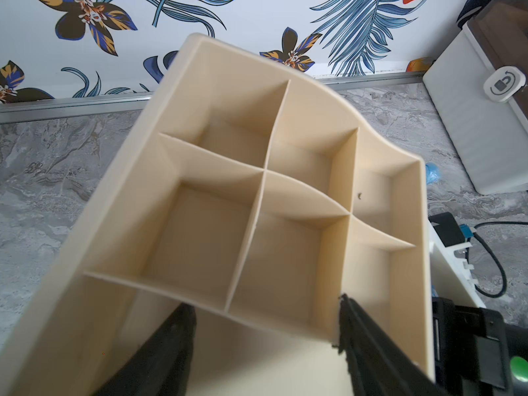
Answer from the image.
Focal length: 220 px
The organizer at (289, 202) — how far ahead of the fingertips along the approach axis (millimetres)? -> 36 millimetres.
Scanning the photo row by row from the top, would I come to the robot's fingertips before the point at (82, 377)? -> Yes.
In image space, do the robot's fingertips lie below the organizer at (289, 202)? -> Yes.
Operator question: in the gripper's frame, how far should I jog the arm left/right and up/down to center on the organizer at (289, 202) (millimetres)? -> Right: 11 millimetres and up: 30 millimetres.
